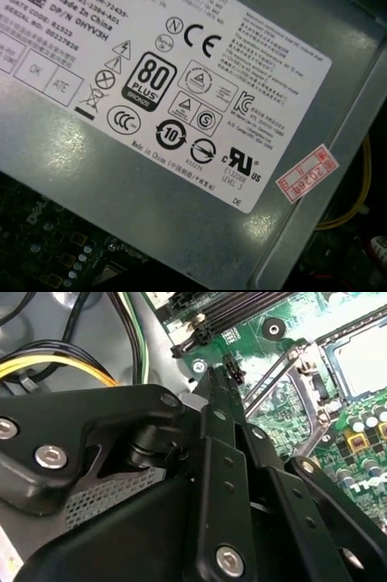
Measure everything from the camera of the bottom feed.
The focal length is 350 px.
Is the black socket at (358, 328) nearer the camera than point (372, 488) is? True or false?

True

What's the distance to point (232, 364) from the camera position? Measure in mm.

181 millimetres

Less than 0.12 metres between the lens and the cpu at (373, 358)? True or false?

False

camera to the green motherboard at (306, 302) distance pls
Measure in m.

0.167 metres

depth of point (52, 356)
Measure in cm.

13.9 centimetres

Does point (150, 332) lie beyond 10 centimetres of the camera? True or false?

True

